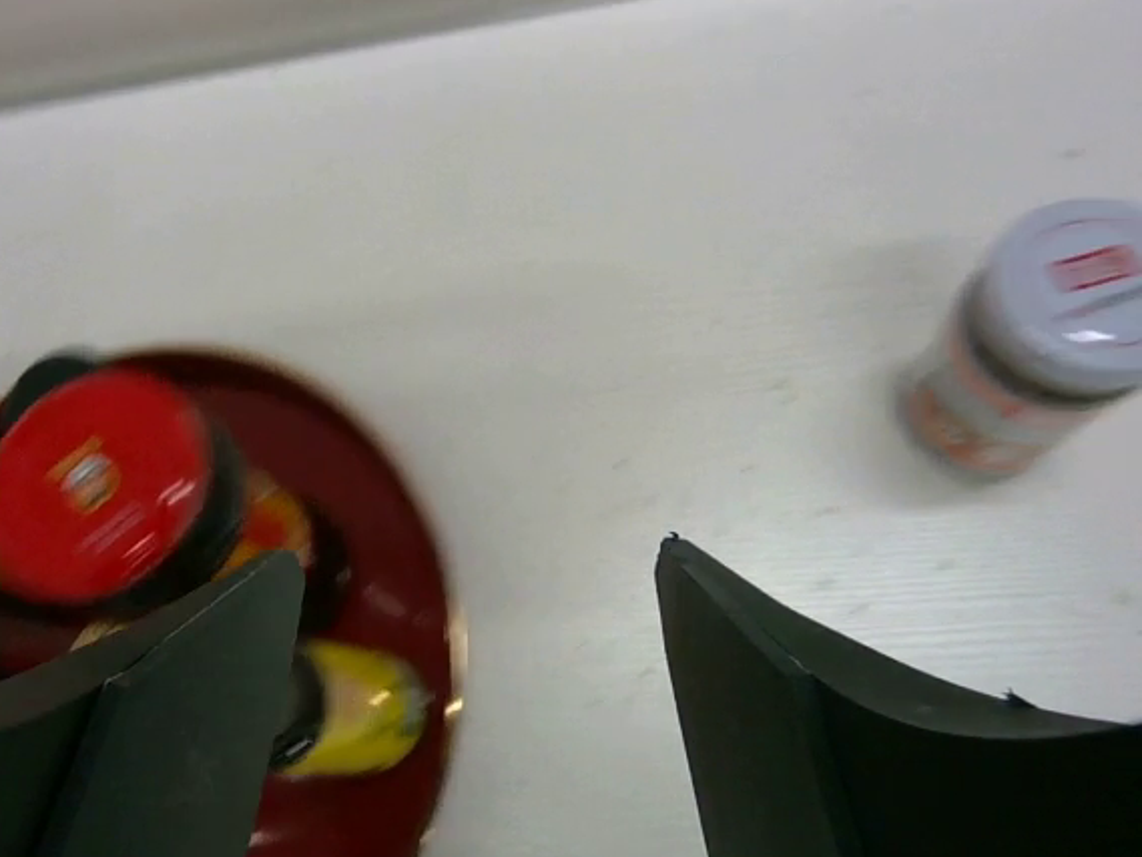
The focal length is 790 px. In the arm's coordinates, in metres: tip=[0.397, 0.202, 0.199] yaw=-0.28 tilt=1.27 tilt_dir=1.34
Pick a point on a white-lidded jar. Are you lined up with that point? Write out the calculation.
White-lidded jar: pixel (1036, 352)
Where the gripper would land if it went straight down: (570, 681)
Offset right in the picture ≈ 0.155 m
Offset up in the picture ≈ 0.079 m
Picture right, in the arm's axes = (cos(yaw), sin(yaw)) = (cos(-0.28), sin(-0.28)) = (0.961, -0.276)
Picture up, in the arm's axes = (-sin(yaw), cos(yaw)) = (0.276, 0.961)
Move = offset right × picture right + offset up × picture up = 0.155 × (0.961, -0.276) + 0.079 × (0.276, 0.961) = (0.171, 0.033) m
Goal = tip + move = (0.397, 0.202) + (0.171, 0.033) = (0.568, 0.235) m
Distance to move = √(0.171² + 0.033²) = 0.174 m
Lined up (within 0.02 m)? 0.174 ≥ 0.02, so no
